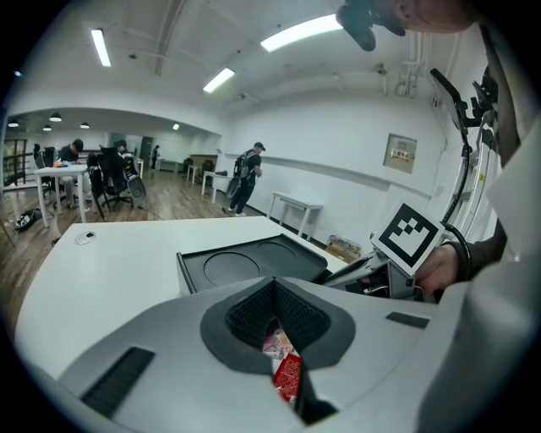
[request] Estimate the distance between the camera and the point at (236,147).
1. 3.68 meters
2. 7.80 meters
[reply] 1.
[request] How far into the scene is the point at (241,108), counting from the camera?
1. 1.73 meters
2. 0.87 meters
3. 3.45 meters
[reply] 3.
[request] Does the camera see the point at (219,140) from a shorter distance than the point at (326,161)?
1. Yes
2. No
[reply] 2.
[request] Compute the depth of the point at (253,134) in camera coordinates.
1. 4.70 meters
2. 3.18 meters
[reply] 2.
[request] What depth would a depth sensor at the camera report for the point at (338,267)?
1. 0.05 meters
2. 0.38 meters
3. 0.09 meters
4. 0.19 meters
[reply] 2.
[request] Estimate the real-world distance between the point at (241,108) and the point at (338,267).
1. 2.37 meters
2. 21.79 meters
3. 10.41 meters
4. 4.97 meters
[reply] 4.
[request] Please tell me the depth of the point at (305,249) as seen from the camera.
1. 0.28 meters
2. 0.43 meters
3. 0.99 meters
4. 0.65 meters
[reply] 1.
